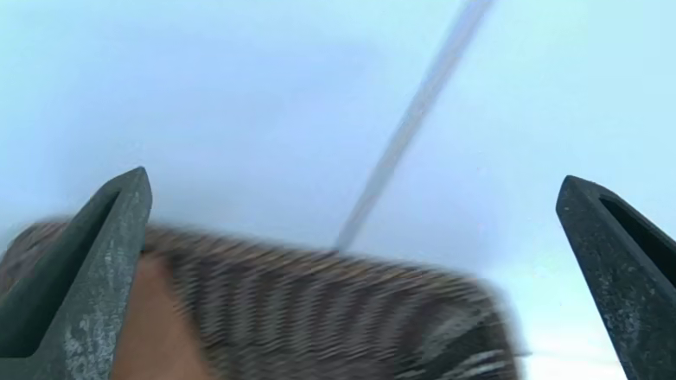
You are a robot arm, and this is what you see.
Checking: how far is point (96,232) from point (583,101)?
A) 21.3 cm
B) 43.5 cm
A)
Depth of point (424,328) from the viewer?
A) 13.6 cm
B) 38.1 cm
C) 8.1 cm
D) 22.8 cm
B)
How far away from the viewer does point (621,237) sit?
A) 15.1 cm
B) 9.8 cm
B)
